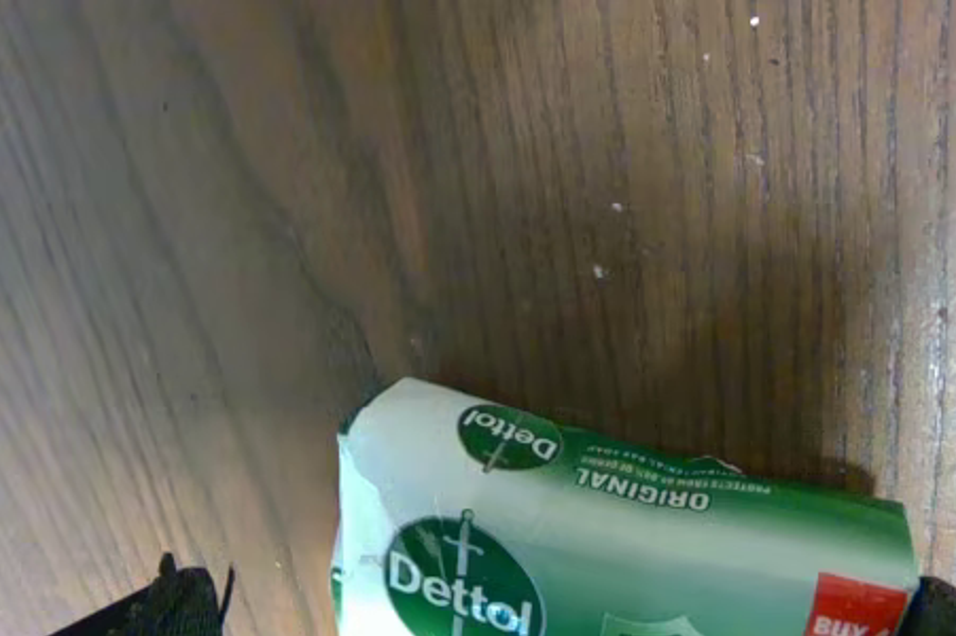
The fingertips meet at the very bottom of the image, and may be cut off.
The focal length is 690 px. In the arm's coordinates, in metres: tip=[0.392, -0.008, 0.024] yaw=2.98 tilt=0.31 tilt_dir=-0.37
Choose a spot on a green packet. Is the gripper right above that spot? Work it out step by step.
Green packet: at (628, 603)
Going straight down, the gripper lands at: (558, 626)
Offset right in the image ≈ 0.009 m
Offset up in the image ≈ 0.005 m
Image right, in the arm's axes = (cos(yaw), sin(yaw)) = (cos(2.98), sin(2.98)) = (-0.987, 0.161)
Image up, in the arm's axes = (-sin(yaw), cos(yaw)) = (-0.161, -0.987)
Move = offset right × image right + offset up × image up = 0.009 × (-0.987, 0.161) + 0.005 × (-0.161, -0.987) = (-0.010, -0.003) m
Goal = tip + move = (0.392, -0.008) + (-0.010, -0.003) = (0.382, -0.011) m
Distance to move = √((-0.010)² + (-0.003)²) = 0.010 m
Lined up (within 0.02 m)? 0.010 < 0.02, so yes
